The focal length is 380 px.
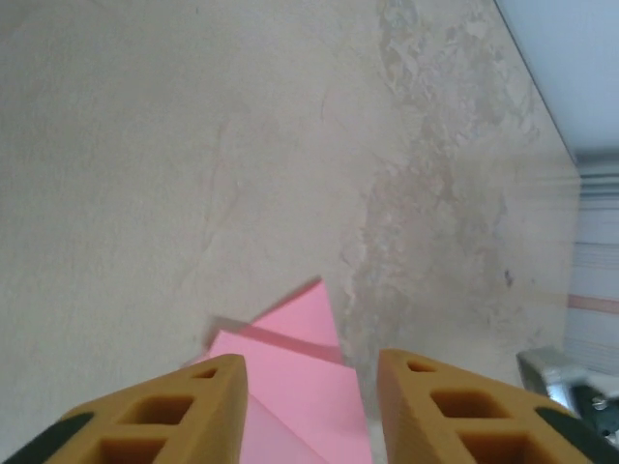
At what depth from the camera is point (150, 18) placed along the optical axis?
0.158m

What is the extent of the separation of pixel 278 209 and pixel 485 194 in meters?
0.288

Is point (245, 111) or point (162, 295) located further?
point (245, 111)

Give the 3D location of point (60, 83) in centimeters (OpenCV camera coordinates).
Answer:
(-9.0, -5.4, 13.7)

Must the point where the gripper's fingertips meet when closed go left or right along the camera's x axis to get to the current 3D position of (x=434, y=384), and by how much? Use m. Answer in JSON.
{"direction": "right", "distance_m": 0.024}

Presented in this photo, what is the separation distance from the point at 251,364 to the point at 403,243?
0.513 ft

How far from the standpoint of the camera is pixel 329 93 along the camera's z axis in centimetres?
23.4

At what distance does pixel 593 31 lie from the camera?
486 millimetres

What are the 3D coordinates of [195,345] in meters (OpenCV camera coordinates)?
(-0.052, 0.055, 0.178)

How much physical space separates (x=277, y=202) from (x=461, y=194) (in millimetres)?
231

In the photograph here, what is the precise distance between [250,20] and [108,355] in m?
0.171

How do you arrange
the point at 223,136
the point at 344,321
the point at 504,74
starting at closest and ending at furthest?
the point at 223,136 → the point at 344,321 → the point at 504,74

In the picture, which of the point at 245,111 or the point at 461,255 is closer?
the point at 245,111

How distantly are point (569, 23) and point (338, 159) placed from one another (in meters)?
0.455

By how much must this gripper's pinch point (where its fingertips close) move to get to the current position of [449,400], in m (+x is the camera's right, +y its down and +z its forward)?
(0.027, -0.002, -0.022)

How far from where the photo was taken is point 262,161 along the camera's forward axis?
0.660 feet

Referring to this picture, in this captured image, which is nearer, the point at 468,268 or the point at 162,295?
the point at 162,295

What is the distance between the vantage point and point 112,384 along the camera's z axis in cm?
15.3

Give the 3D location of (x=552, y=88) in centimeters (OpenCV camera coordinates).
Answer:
(37.0, -21.1, 55.8)

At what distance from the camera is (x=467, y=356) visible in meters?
0.390

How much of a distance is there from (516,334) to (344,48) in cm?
44.1

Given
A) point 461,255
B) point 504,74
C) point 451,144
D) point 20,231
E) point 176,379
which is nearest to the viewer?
point 176,379

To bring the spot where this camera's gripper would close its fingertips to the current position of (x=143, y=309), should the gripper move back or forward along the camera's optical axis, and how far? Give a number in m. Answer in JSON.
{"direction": "forward", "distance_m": 0.067}

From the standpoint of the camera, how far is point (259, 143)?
199 millimetres

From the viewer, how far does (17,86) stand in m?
0.128

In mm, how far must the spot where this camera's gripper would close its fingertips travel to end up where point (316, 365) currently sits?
150

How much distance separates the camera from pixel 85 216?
144mm
